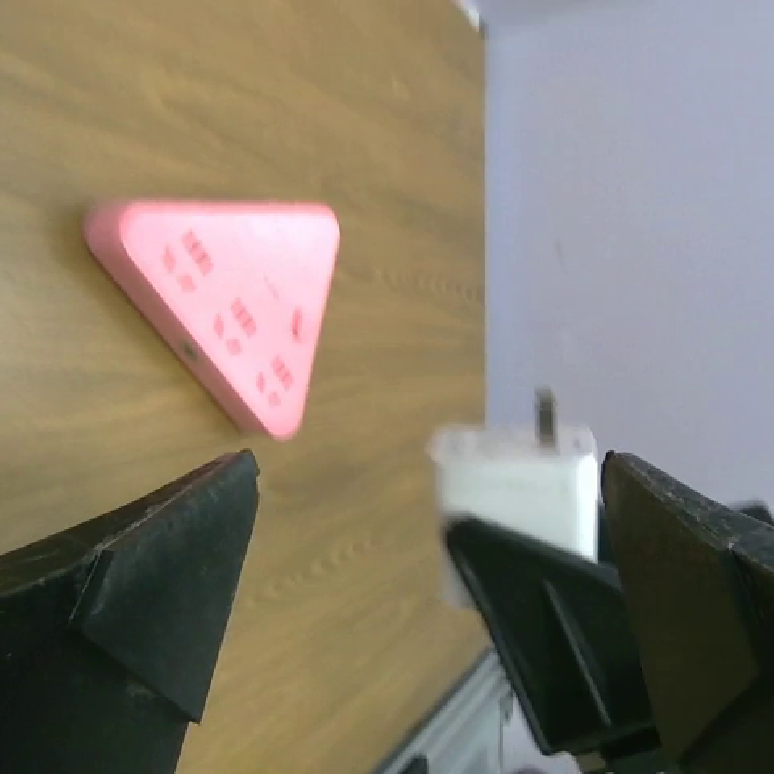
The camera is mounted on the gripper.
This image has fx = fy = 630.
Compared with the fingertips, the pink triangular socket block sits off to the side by 106 mm to the left.
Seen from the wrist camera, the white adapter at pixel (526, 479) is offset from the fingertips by 29 mm to the right.
